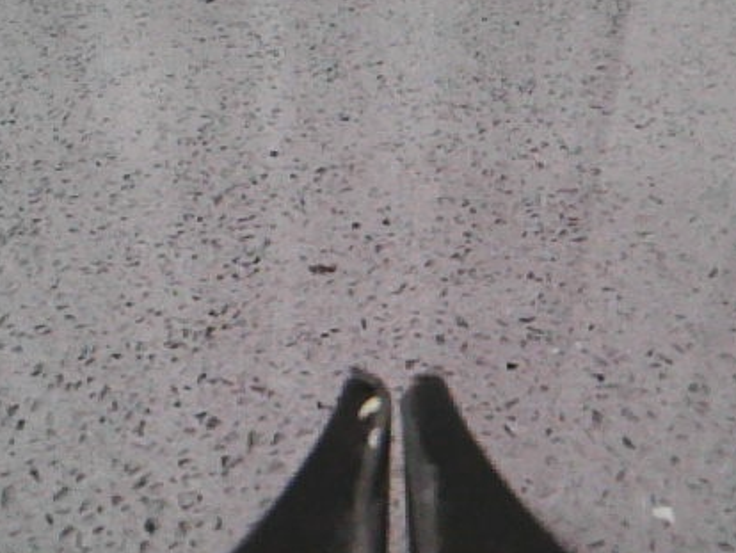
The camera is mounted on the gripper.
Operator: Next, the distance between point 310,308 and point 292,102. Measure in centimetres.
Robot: Around 8.7 centimetres, point to point.
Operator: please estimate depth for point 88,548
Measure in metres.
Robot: About 0.150 metres from the camera.
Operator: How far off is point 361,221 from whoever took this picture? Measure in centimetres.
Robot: Estimated at 21.2 centimetres.
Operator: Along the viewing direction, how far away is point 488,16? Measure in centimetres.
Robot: Looks like 29.6 centimetres.
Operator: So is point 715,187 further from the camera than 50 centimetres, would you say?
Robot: No
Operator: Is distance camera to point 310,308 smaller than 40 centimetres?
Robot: Yes
